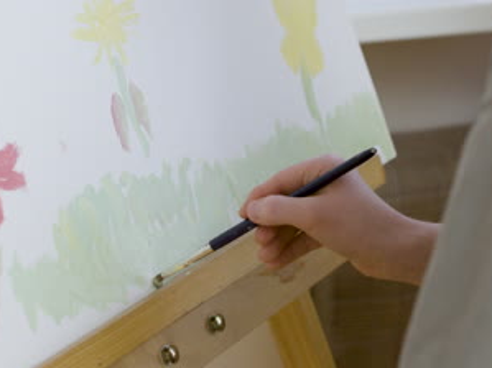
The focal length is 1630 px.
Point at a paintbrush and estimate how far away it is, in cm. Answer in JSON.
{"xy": [250, 224], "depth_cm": 117.4}
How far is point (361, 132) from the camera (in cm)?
141.8
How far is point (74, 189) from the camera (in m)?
1.100
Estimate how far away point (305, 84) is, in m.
1.353
